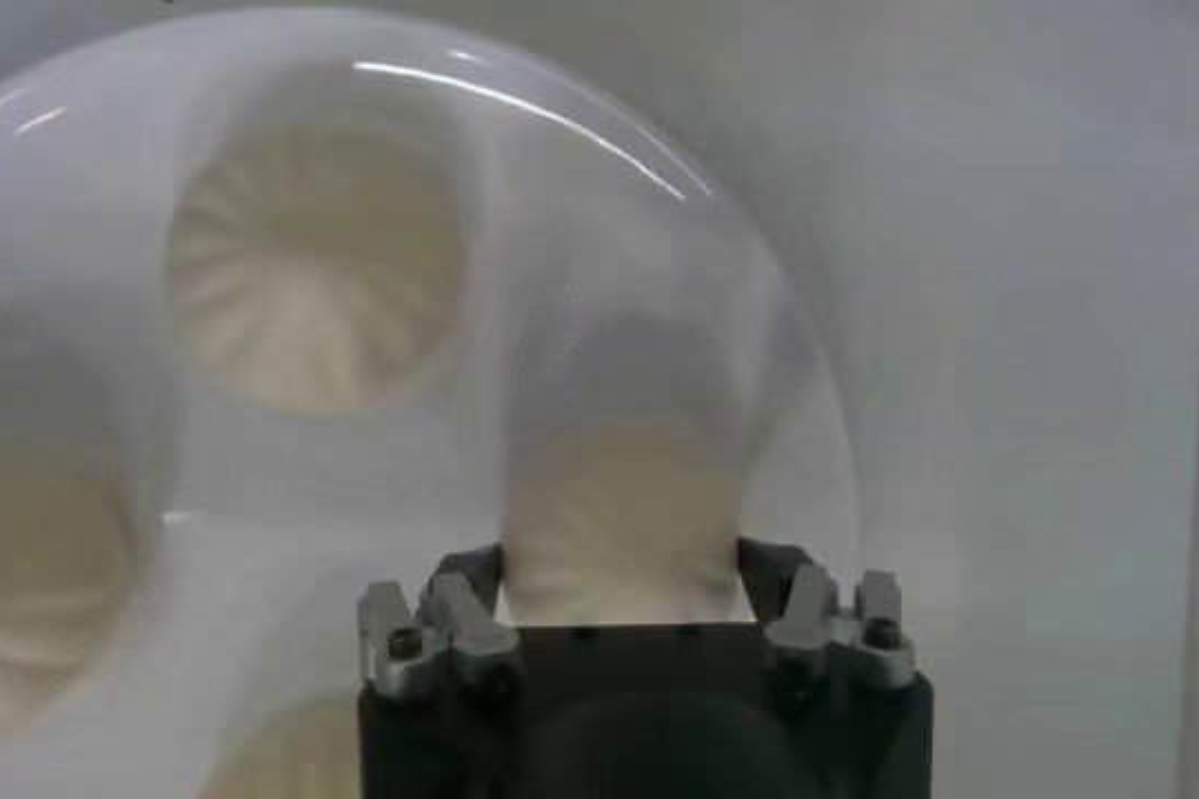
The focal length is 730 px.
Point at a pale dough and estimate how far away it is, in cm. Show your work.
Location: (316, 234)
Edges: (167, 270), (460, 270)
Span in pixels = 460 − 167 = 293 px
Actual span ≈ 7.7 cm
Distance from the camera = focal length × actual span ÷ span in pixels = 730 × 7.7 ÷ 293 = 19.2 cm
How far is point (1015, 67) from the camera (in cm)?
27.9
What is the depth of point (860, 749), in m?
0.135
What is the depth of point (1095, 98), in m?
0.286
